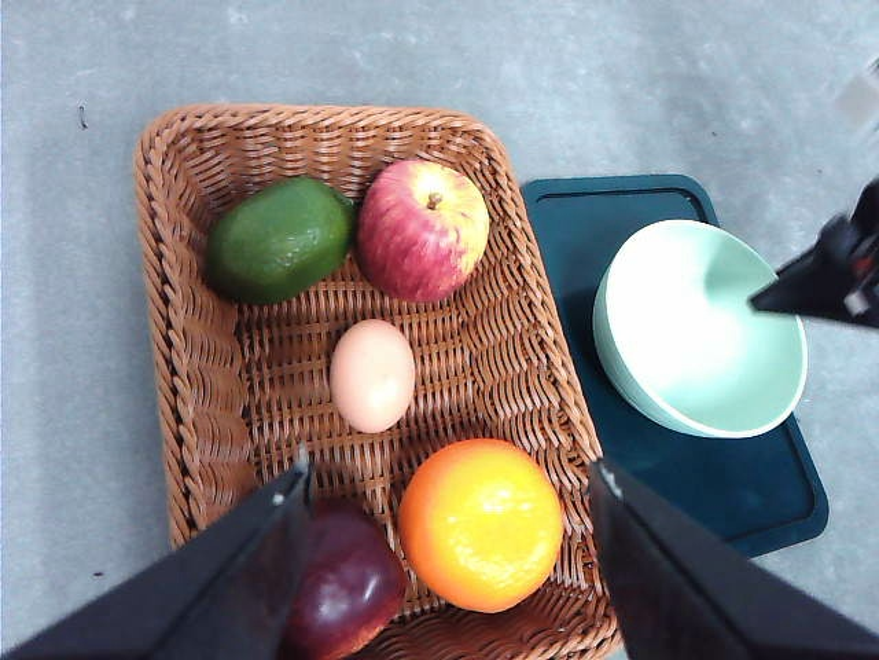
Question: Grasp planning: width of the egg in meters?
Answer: Approximately 0.042 m.

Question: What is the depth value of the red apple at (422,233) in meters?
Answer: I'd say 0.313 m.

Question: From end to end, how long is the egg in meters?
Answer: around 0.059 m

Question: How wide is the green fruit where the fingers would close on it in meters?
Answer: Roughly 0.051 m.

